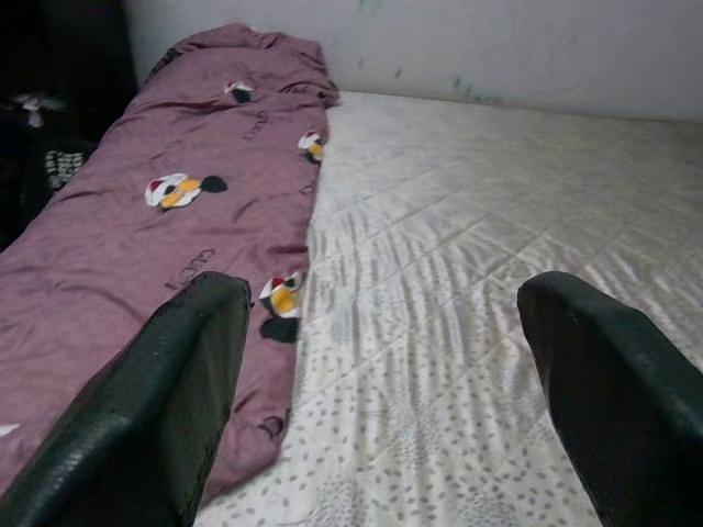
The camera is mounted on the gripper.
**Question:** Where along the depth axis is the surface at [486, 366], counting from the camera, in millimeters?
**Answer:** About 570 millimeters

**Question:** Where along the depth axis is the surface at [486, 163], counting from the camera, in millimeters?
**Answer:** About 1034 millimeters

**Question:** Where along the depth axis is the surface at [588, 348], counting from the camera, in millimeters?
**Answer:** About 75 millimeters

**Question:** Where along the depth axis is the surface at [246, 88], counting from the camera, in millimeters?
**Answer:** About 1097 millimeters

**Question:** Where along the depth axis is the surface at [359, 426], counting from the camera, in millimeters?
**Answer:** About 488 millimeters

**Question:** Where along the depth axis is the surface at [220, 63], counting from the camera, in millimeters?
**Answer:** About 1131 millimeters

